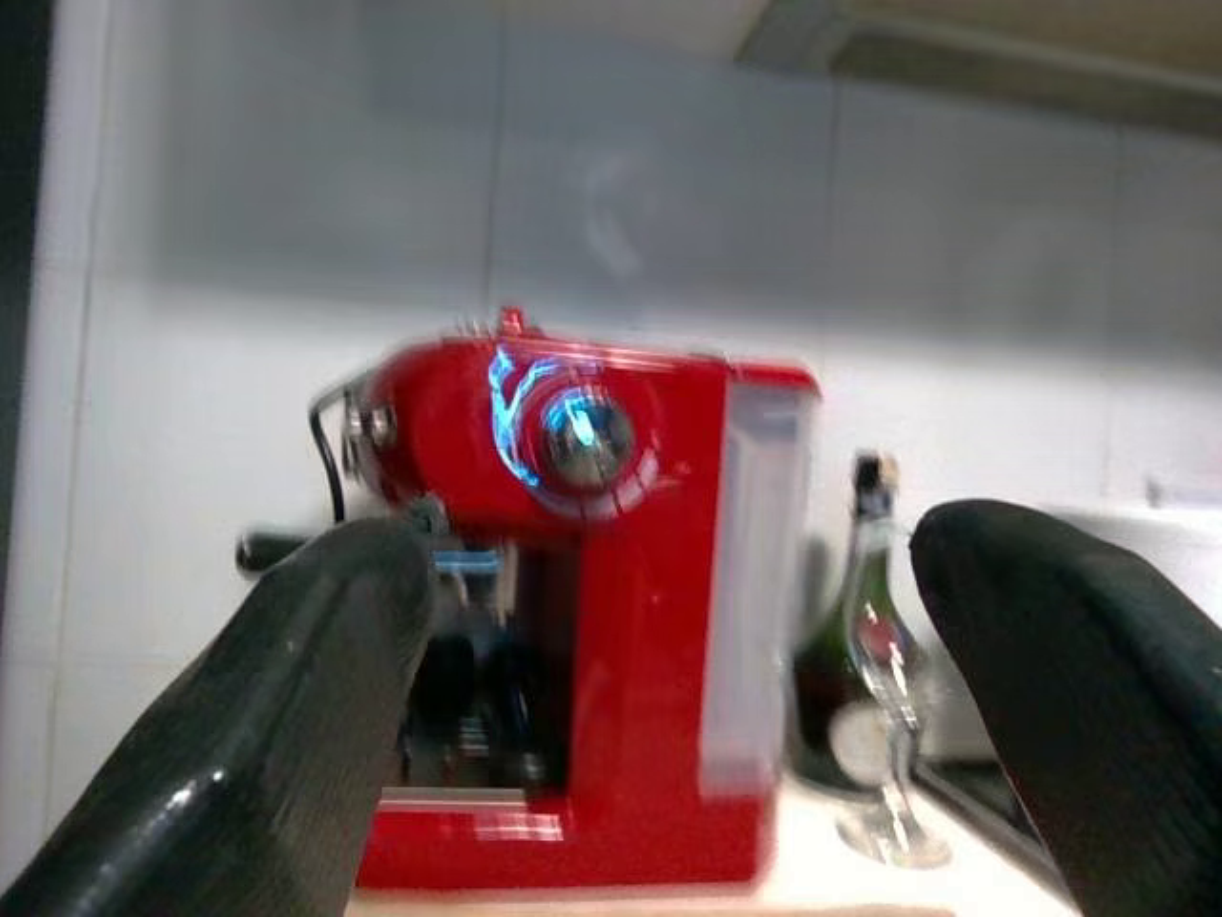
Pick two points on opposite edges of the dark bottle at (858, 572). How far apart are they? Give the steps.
Real span: about 23.1 cm
Endpoints: (828, 790), (875, 453)
Apparent span = sqrt((875 - 828)^2 + (790 - 453)^2) = 340 px
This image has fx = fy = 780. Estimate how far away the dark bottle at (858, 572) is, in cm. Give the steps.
Distance from the camera = focal length * real span / apparent span = 780 * 23.1 / 340 = 53.0 cm
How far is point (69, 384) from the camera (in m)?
0.52
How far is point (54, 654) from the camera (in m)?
0.52
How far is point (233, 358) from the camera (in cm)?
54.1
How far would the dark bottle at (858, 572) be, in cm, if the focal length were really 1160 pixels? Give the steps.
Distance from the camera = focal length * real span / apparent span = 1160 * 23.1 / 340 = 78.8 cm
